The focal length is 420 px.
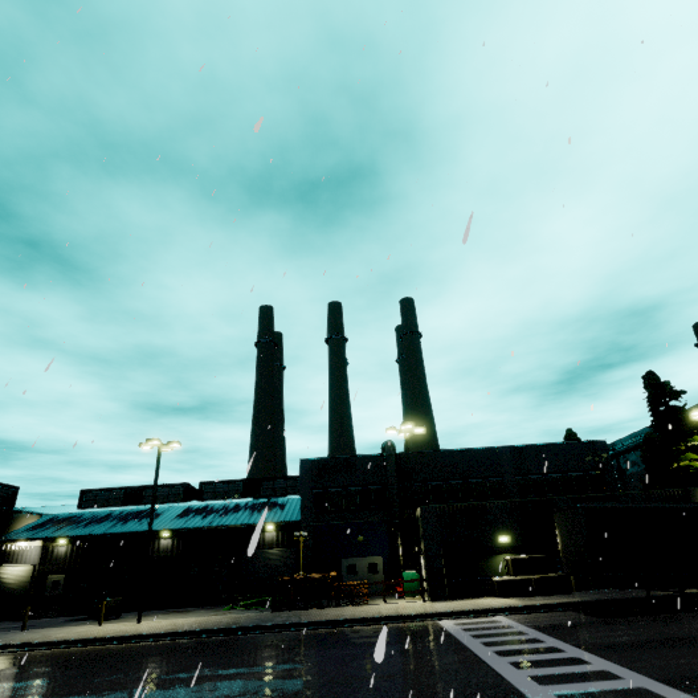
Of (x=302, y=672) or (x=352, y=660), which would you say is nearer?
(x=302, y=672)

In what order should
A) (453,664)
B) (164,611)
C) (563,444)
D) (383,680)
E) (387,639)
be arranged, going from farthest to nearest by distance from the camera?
(563,444)
(164,611)
(387,639)
(453,664)
(383,680)

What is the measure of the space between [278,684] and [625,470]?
6683cm

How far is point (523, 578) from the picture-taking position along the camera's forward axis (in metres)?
21.5

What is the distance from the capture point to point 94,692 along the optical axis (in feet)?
34.9

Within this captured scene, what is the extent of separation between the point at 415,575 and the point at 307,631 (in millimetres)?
10430

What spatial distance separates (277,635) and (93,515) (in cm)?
2894

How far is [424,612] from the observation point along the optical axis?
59.7ft

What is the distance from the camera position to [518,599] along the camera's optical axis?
2053 cm

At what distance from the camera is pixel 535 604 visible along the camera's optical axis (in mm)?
18136

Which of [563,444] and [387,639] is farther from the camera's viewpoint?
[563,444]

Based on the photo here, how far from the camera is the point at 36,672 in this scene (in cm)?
1344

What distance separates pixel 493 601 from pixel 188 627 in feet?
48.6

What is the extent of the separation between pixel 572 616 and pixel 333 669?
11.1m

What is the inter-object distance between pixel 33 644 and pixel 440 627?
17.6 meters

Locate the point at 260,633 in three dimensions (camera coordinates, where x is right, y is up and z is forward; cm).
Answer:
(-383, -1249, 1755)

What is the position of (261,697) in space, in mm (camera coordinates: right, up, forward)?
(-1995, -8058, 9178)

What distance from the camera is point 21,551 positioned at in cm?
3553

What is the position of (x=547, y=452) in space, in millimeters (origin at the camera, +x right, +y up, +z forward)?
(16193, -8783, 33567)

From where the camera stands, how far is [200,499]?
139ft

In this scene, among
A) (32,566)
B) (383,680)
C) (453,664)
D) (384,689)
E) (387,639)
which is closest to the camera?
(384,689)

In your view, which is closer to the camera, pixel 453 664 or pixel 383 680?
pixel 383 680

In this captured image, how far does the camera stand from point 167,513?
37005 mm
